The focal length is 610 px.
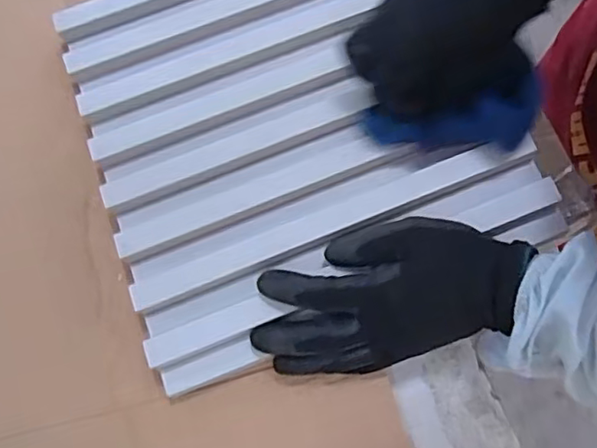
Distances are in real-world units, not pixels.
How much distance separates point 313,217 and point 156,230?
0.341ft

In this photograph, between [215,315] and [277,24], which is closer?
[215,315]

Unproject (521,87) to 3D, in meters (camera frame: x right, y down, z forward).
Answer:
(0.148, -0.090, 0.382)

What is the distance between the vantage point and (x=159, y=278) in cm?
41.3

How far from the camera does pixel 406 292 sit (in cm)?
35.8

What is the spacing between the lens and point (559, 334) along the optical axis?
319 mm

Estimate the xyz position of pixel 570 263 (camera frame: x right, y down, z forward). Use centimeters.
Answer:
(15.2, 2.2, 32.0)

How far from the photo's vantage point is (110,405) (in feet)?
1.349

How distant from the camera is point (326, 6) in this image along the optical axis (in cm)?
45.6

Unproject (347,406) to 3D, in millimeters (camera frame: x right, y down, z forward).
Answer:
(34, 121, 407)

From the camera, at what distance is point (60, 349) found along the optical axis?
422mm

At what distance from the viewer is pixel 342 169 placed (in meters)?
0.413

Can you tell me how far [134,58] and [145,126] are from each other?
2.29 inches

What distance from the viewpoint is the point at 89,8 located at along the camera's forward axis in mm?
477

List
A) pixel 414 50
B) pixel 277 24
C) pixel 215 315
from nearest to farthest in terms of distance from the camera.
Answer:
1. pixel 414 50
2. pixel 215 315
3. pixel 277 24

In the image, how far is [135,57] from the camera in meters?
0.468

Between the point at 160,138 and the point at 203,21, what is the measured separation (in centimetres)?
9.8

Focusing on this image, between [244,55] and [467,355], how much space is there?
27.4cm

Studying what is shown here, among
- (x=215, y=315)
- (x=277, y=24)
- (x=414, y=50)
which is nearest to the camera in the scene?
(x=414, y=50)

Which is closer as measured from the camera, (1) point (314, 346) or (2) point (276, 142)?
(1) point (314, 346)

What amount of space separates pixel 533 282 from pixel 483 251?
0.130 feet

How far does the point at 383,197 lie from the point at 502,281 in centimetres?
9.6

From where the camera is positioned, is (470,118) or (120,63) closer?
(470,118)
